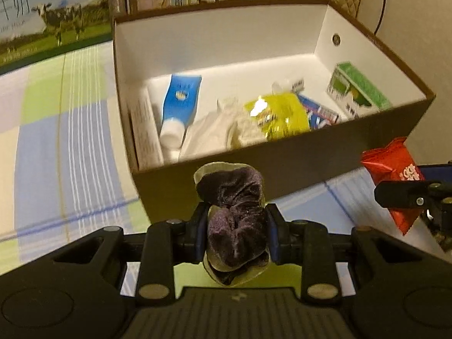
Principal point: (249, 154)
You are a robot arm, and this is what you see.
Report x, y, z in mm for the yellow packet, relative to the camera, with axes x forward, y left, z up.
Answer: (348, -48, 32)
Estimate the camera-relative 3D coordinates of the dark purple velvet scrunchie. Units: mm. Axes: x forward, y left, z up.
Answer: (130, 2, -41)
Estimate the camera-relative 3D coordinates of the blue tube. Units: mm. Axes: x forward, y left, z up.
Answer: (383, 81, 57)
